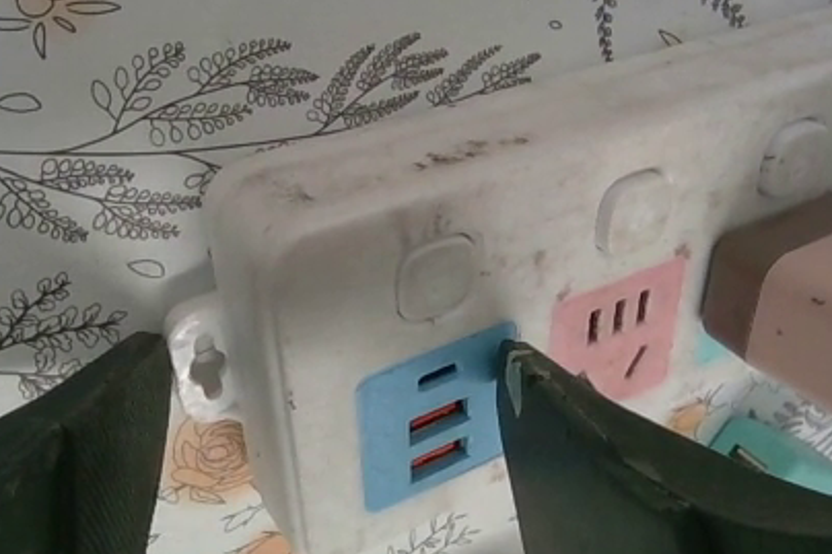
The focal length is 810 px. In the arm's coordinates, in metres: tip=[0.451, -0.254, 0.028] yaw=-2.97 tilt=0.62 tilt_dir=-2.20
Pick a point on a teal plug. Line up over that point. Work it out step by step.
Teal plug: at (765, 447)
Spot straight below the gripper: (330, 354)
Error right in the image ≈ 0.155 m
Error up in the image ≈ -0.084 m
Image right, in the arm's axes = (cos(yaw), sin(yaw)) = (cos(-2.97), sin(-2.97)) = (-0.985, -0.171)
Image up, in the arm's axes = (-sin(yaw), cos(yaw)) = (0.171, -0.985)
Move = error right * image right + error up * image up = 0.155 * (-0.985, -0.171) + (-0.084) * (0.171, -0.985) = (-0.167, 0.056) m
Goal = tip + move = (0.451, -0.254) + (-0.167, 0.056) = (0.284, -0.198) m
Distance to move = sqrt((-0.167)^2 + 0.056^2) = 0.176 m
Lined up to begin with (within 0.02 m)? 0.176 >= 0.02, so no
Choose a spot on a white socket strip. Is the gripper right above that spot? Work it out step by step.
White socket strip: at (728, 128)
Spot straight below the gripper: (330, 354)
Error right in the image ≈ 0.075 m
Error up in the image ≈ 0.037 m
Image right, in the arm's axes = (cos(yaw), sin(yaw)) = (cos(-2.97), sin(-2.97)) = (-0.985, -0.171)
Image up, in the arm's axes = (-sin(yaw), cos(yaw)) = (0.171, -0.985)
Move = error right * image right + error up * image up = 0.075 * (-0.985, -0.171) + 0.037 * (0.171, -0.985) = (-0.068, -0.049) m
Goal = tip + move = (0.451, -0.254) + (-0.068, -0.049) = (0.383, -0.303) m
Distance to move = sqrt((-0.068)^2 + (-0.049)^2) = 0.084 m
Lined up (within 0.02 m)? 0.084 >= 0.02, so no
